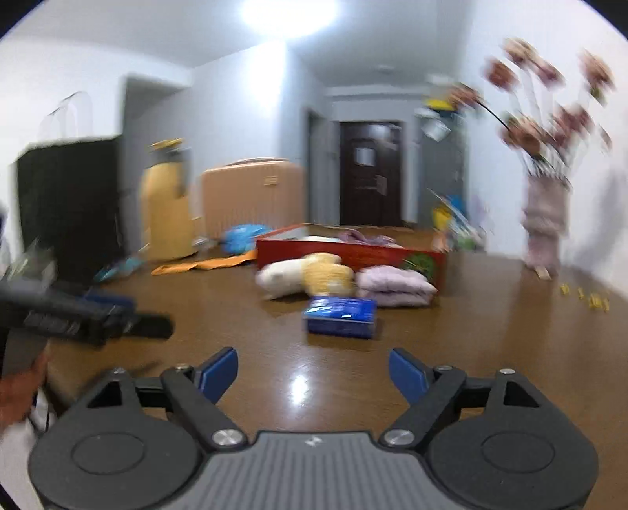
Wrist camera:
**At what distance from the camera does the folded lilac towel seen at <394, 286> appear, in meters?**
0.364 meters.

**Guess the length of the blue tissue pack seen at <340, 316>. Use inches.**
3.0 inches.

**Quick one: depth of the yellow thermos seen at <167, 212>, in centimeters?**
62.7 centimeters.

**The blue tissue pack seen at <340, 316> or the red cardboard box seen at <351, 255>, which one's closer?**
The blue tissue pack.

